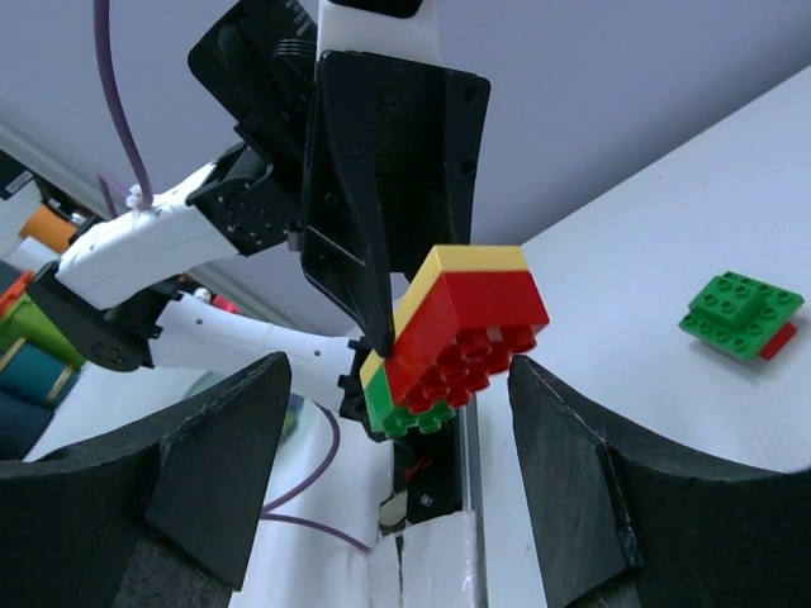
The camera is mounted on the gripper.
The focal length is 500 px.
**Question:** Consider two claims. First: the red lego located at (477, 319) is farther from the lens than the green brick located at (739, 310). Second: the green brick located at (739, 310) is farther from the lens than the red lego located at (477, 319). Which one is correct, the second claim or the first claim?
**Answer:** the second claim

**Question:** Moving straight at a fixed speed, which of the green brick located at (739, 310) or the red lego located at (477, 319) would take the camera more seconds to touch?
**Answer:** the green brick

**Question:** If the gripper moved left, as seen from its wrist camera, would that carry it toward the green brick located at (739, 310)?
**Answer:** no

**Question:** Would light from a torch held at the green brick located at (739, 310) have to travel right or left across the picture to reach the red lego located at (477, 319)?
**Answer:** left

